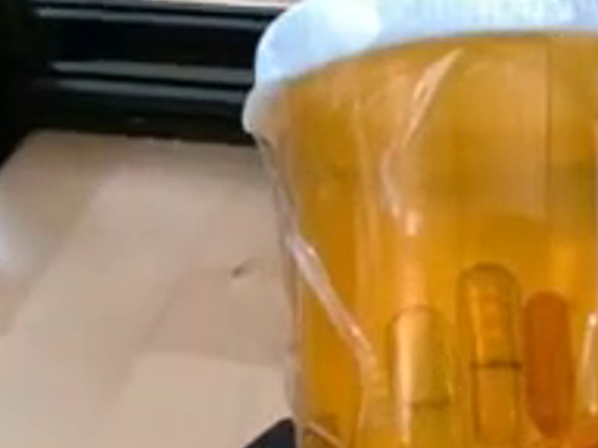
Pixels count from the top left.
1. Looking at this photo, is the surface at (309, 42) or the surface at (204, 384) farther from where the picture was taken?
surface at (204, 384)
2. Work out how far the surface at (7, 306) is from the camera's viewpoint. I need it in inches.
13.4
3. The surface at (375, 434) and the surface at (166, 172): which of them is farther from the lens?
surface at (166, 172)
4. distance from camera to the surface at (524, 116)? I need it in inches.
3.0
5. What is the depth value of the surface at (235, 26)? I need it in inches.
16.7
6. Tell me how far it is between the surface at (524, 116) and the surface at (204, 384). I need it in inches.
9.3
